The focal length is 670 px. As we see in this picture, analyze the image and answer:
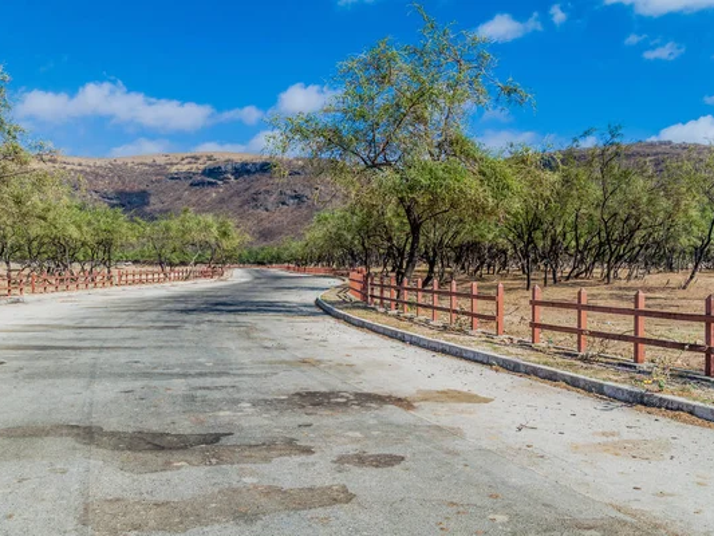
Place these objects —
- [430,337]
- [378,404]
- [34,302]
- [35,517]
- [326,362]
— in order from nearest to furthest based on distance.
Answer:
[35,517] → [378,404] → [326,362] → [430,337] → [34,302]

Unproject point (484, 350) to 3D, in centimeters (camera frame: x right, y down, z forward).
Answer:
(234, 151, 1234)

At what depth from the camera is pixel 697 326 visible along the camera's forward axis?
790 inches

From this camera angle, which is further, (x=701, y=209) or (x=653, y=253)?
(x=653, y=253)

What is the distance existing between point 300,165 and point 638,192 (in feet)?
75.2

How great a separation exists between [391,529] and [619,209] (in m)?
39.1

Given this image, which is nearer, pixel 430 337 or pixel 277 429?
pixel 277 429

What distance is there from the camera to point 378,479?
16.6ft

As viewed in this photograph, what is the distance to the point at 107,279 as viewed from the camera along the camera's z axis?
147ft

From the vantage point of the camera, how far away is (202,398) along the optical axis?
8003 mm

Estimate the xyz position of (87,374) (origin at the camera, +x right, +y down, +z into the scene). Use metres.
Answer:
(-3.92, 1.55, 9.65)

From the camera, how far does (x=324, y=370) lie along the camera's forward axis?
1055 centimetres

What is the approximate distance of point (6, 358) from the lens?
36.6ft

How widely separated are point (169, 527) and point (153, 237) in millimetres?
71762

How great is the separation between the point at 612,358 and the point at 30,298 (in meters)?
26.7

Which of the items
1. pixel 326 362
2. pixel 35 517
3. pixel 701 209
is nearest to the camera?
pixel 35 517

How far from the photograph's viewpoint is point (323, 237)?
225ft

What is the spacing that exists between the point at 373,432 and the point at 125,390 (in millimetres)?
3645

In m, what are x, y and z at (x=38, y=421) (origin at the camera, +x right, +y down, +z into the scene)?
(-3.21, 1.54, 6.65)

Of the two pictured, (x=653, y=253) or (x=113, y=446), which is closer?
(x=113, y=446)

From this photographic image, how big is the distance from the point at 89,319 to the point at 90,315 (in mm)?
1688

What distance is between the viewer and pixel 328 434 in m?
6.38

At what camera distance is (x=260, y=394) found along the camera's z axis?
836 cm
